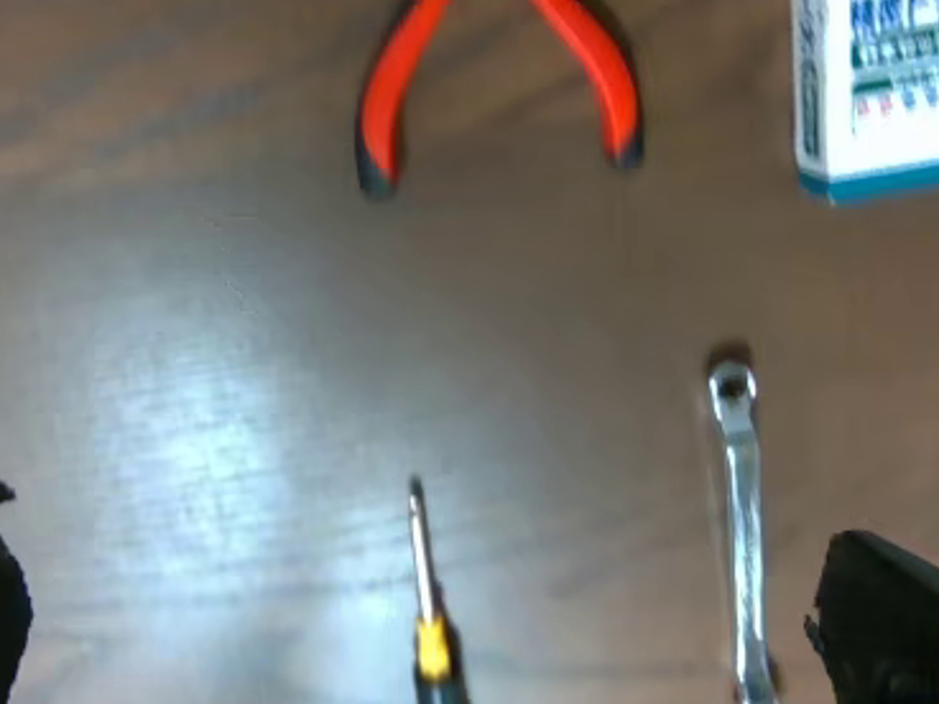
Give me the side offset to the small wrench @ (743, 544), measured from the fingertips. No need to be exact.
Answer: 5 inches to the right
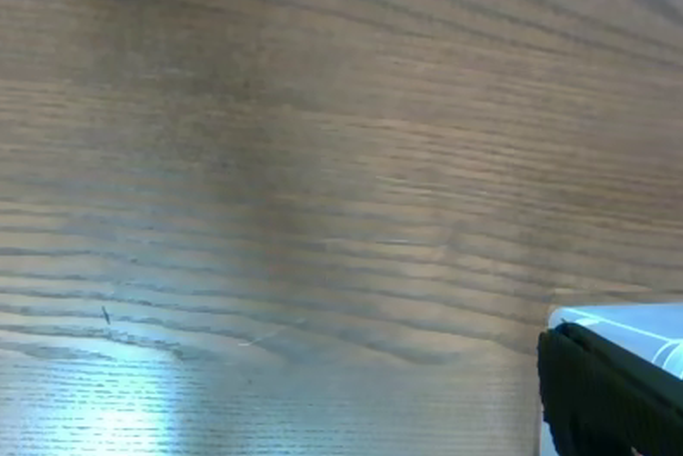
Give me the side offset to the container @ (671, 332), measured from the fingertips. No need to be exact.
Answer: 10 inches to the right
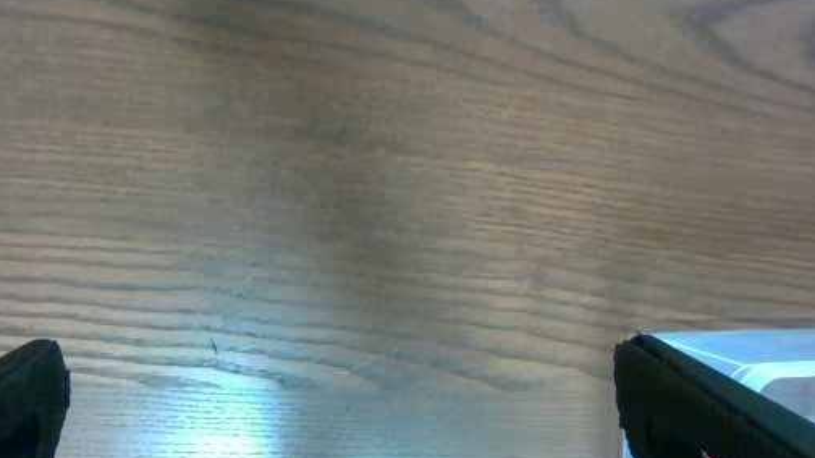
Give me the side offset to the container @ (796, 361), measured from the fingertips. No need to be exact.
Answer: 12 inches to the right
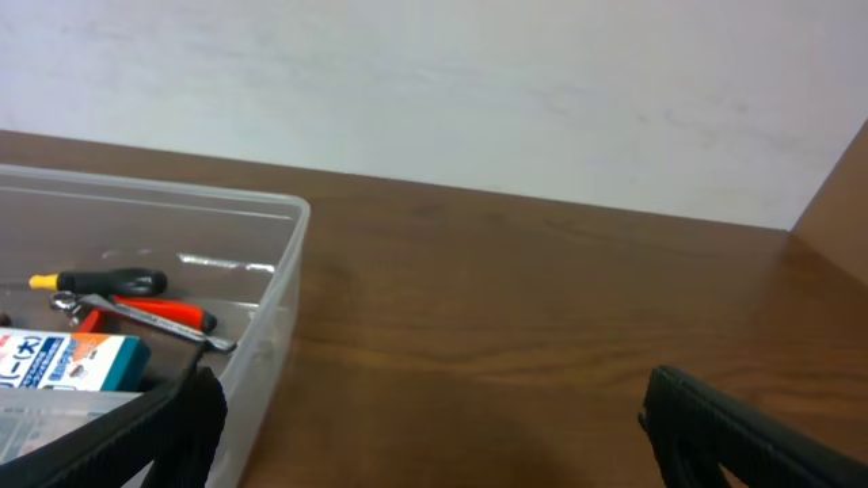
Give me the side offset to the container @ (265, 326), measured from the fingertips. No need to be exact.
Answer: 3 inches to the left
